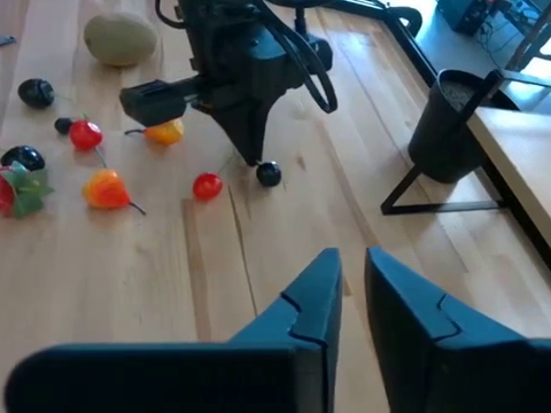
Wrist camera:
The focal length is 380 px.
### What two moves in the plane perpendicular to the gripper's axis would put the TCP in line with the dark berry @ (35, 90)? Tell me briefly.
Shift 25.7 centimeters left and 3.6 centimeters up.

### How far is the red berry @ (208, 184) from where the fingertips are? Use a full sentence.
Distance from the claw tips to the red berry @ (208, 184) is estimated at 24.0 centimeters.

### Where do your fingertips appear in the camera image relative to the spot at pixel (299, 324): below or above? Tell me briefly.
The fingertips appear above the spot at pixel (299, 324) in the camera image.

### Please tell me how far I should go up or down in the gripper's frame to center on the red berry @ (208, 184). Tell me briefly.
Move the gripper 4.1 centimeters down.

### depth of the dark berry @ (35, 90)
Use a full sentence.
The dark berry @ (35, 90) lies at roughly 31.5 centimeters from the camera.

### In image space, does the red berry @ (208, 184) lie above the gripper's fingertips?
Yes.

